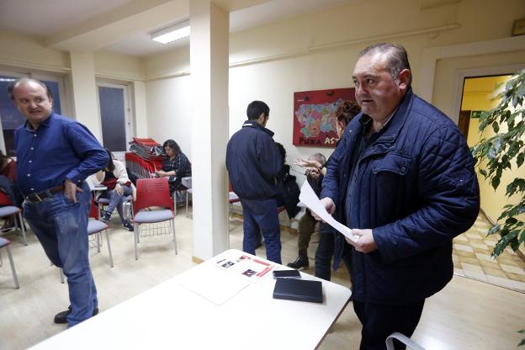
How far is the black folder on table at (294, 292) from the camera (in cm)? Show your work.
Edge pixels: (274, 287), (323, 292)
Real size ≈ 20.2 cm
Size in the image = √((323 − 274)² + (292 − 287)²) = 49 px
Focal length ≈ 270 px
Depth = focal length × real size / size in the image = 270 × 20.2 / 49 = 111.3 cm
